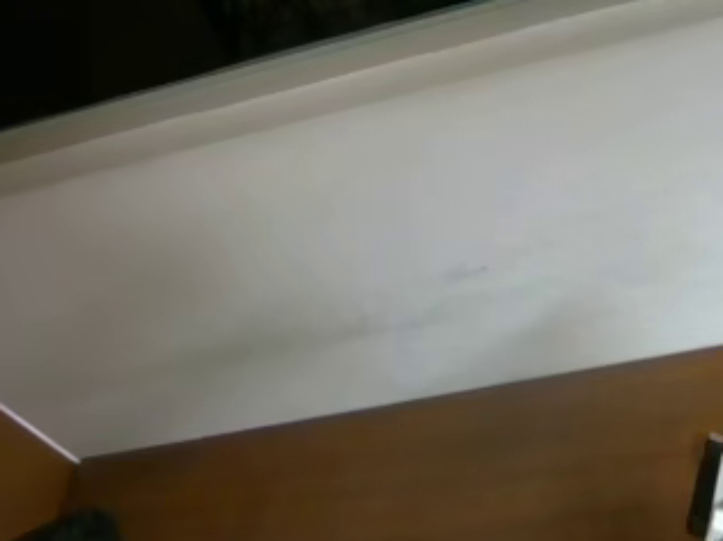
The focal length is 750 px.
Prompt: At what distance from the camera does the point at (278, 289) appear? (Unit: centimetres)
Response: 68.7 centimetres.

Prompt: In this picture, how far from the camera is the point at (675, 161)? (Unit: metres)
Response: 0.543 metres.

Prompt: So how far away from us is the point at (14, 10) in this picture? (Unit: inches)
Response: 44.9 inches.

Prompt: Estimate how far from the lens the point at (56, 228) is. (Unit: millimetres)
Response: 656 millimetres.

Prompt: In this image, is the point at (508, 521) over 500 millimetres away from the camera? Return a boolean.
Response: True

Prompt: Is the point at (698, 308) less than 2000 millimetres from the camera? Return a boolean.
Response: True

